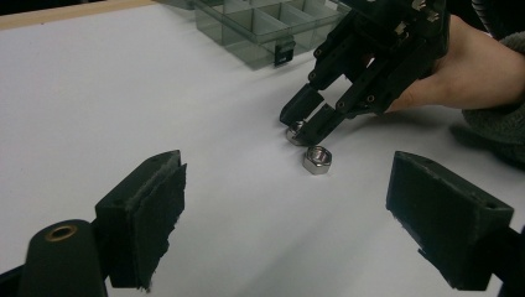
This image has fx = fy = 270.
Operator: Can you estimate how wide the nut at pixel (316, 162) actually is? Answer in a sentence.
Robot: My estimate is 0.9 in.
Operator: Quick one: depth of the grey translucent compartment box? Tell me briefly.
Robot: About 11.5 in.
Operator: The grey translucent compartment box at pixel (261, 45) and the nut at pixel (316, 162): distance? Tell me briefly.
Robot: Best guess: 5.9 in.
